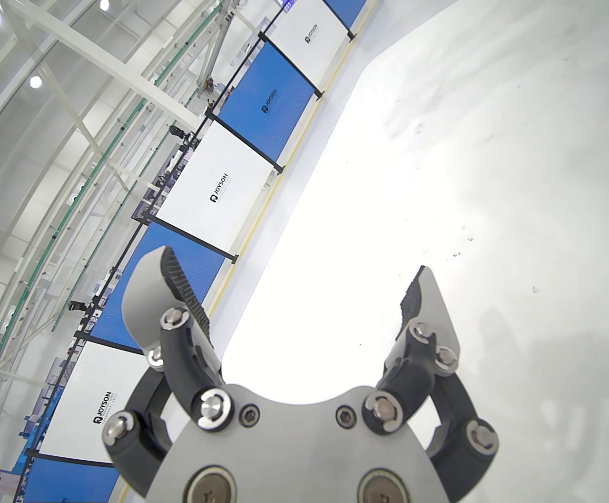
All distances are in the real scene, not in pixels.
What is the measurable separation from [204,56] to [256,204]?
15.543 ft

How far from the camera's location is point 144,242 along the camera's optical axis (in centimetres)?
250.2

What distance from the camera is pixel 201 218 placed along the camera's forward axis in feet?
9.19

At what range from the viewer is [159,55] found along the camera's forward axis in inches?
182.56

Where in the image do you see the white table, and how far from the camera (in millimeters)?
(451, 157), 300 millimeters

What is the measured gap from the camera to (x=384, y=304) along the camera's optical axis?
0.926ft

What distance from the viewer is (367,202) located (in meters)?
0.40

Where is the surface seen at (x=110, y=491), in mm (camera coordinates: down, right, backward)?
(2777, -2218, -2355)

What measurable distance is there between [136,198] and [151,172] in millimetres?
634

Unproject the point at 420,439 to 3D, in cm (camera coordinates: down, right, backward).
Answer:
(15.8, 10.8, -18.8)

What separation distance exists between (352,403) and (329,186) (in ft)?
1.69

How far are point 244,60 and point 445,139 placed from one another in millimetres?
3689

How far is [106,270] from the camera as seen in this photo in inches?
173.35

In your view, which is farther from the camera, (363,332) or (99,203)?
(99,203)

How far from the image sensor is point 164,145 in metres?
4.74

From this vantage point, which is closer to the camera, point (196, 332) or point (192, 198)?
point (196, 332)

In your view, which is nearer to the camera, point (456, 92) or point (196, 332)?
point (196, 332)

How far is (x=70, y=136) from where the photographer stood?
418.9 cm
